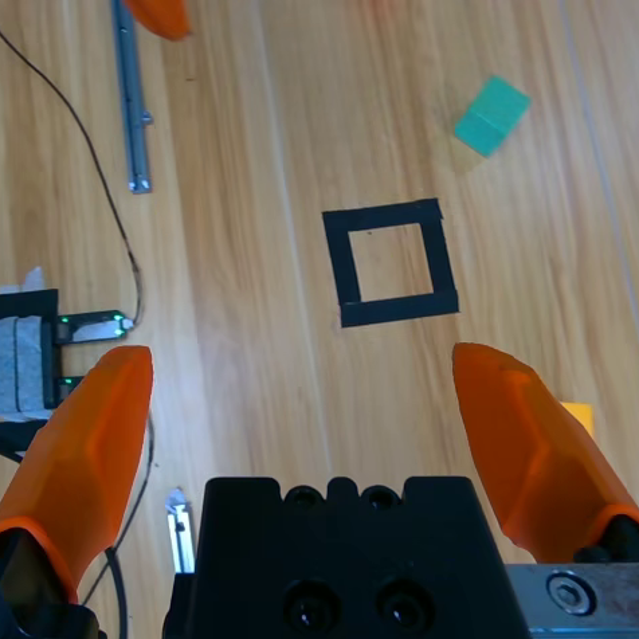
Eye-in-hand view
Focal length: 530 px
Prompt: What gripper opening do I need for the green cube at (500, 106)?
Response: 4 cm

